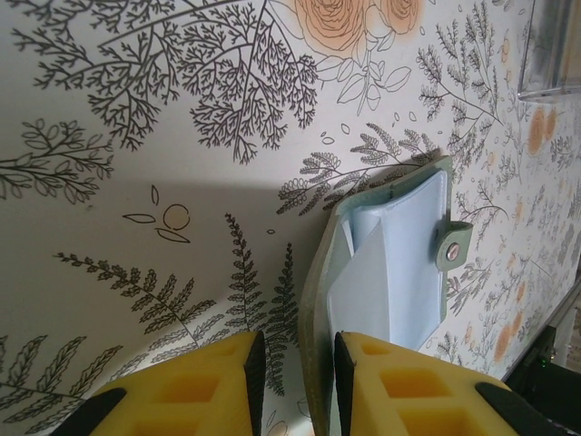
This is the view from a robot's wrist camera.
How far into the scene is the spot at pixel (222, 401), counting from the camera? Give it in centimetres. Return JSON.
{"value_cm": 5.9}
Q: distance between the spot at pixel (212, 312) and the spot at pixel (179, 283)? Give it in centimetres. Return JSON.
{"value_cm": 1.6}
Is the spot at pixel (179, 283) farther from the camera than the spot at pixel (442, 309)? Return JSON.
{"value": false}
Which is closer to the camera if you compare the spot at pixel (426, 224) and the spot at pixel (267, 66)? Return JSON.
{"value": "spot at pixel (267, 66)"}
